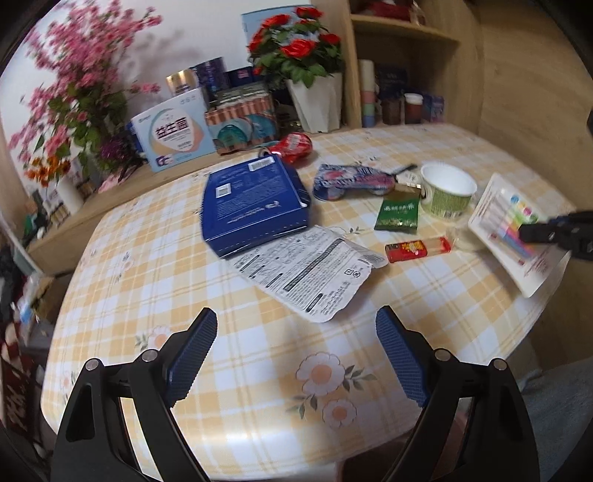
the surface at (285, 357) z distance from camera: 18 cm
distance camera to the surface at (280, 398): 16 cm
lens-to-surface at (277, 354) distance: 19 cm
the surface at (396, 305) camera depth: 20 cm
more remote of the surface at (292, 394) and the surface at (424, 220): the surface at (424, 220)
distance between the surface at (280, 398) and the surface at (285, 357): 4 cm
